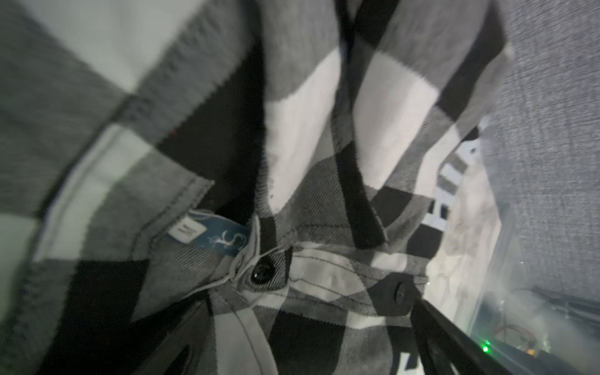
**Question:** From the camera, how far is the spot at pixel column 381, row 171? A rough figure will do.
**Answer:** In this image, the depth of the spot at pixel column 381, row 171 is roughly 3 in.

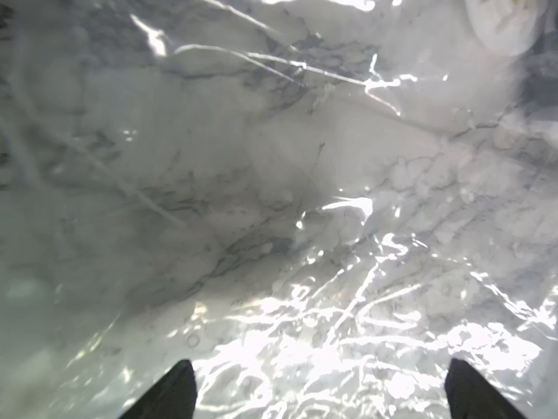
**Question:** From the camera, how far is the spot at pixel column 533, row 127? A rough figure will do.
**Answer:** In this image, the depth of the spot at pixel column 533, row 127 is roughly 6 in.

